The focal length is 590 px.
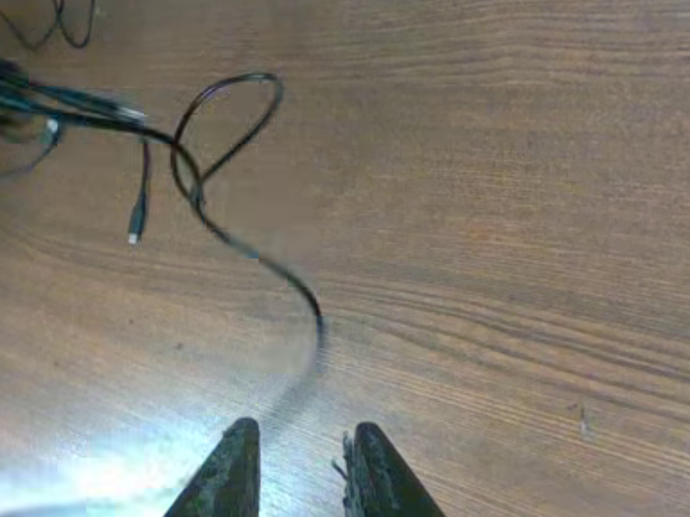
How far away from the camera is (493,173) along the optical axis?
1.126 feet

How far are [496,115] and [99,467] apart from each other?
1.351 ft

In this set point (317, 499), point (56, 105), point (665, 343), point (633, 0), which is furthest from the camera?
point (56, 105)

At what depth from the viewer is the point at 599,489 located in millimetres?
297

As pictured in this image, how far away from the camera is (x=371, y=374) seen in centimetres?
36.6

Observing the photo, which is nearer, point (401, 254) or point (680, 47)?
point (680, 47)

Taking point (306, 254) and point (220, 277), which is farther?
point (220, 277)

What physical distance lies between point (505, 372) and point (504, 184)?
0.348 feet

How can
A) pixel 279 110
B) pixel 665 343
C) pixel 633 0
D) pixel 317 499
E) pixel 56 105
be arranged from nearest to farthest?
1. pixel 665 343
2. pixel 633 0
3. pixel 317 499
4. pixel 279 110
5. pixel 56 105

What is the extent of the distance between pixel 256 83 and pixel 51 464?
1.245 ft

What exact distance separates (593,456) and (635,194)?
134 mm

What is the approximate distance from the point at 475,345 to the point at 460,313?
20 mm

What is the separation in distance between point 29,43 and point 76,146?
17.6cm

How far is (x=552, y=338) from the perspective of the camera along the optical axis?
1.039 ft

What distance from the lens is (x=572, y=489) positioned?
0.994 ft

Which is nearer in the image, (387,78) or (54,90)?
(387,78)

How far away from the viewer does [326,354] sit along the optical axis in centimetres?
38.4

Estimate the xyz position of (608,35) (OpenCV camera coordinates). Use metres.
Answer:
(0.143, -0.122, 0.321)

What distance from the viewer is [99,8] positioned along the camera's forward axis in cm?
56.7

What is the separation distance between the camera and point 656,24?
31.0cm

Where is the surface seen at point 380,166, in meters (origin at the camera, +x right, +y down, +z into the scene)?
(0.022, -0.061, 0.382)

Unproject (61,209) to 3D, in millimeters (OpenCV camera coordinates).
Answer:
(-277, -48, 553)

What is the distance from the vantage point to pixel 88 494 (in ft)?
1.578
